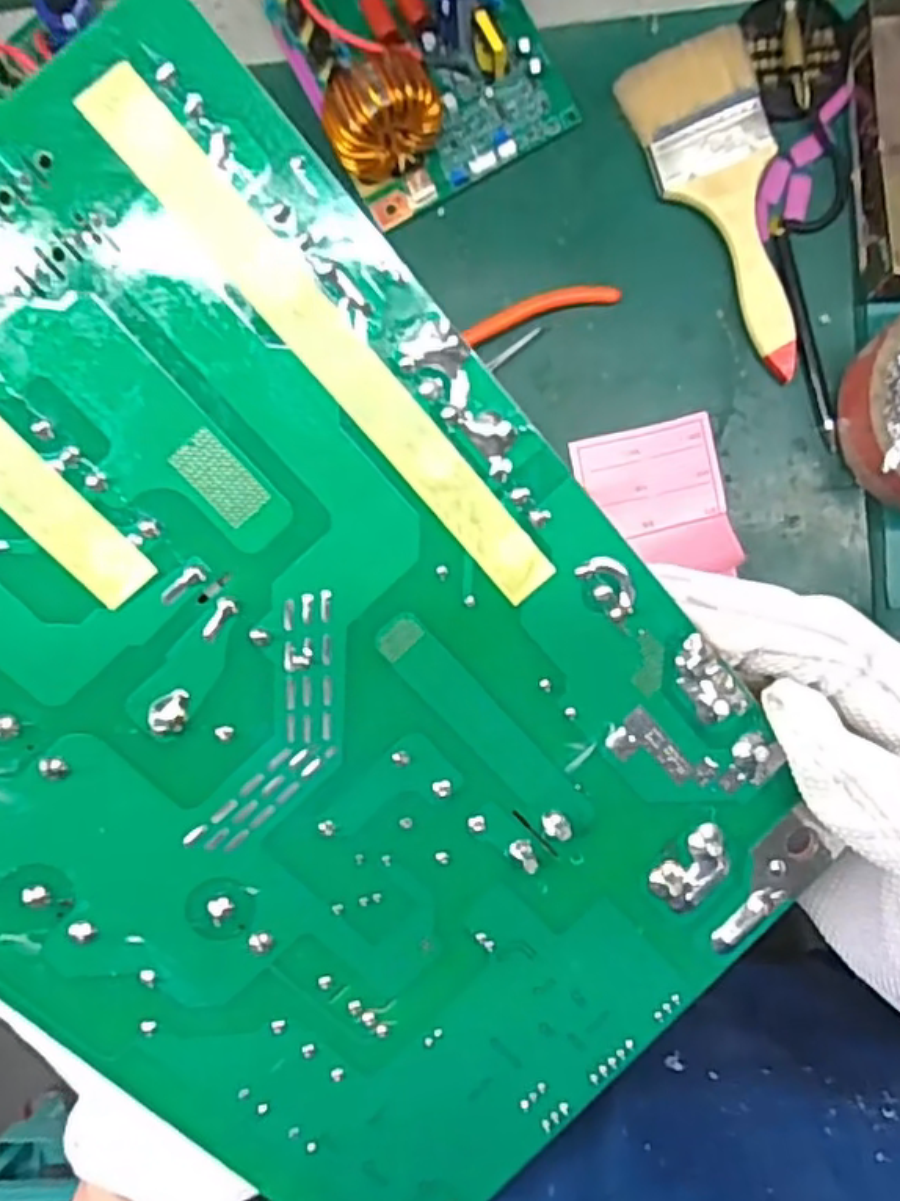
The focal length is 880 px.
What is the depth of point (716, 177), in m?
0.511
